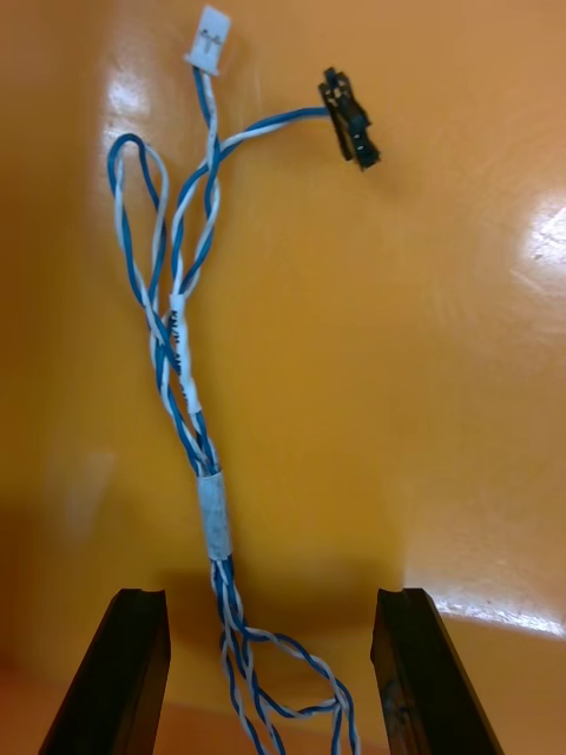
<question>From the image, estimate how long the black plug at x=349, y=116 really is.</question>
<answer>Roughly 0.015 m.</answer>
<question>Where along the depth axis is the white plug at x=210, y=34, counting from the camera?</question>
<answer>Roughly 0.074 m.</answer>
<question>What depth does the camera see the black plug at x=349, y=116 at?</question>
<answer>Roughly 0.068 m.</answer>
